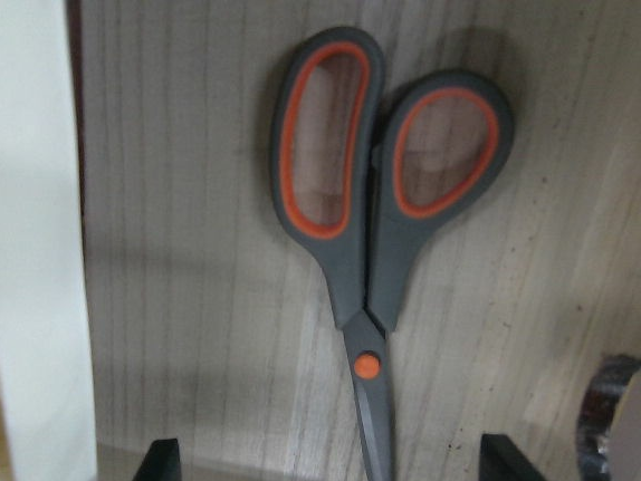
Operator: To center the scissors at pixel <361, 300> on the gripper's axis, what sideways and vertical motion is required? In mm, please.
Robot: right by 17 and up by 41
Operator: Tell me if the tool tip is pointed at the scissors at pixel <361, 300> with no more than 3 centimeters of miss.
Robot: no
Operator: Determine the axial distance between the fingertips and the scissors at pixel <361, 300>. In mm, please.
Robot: 47
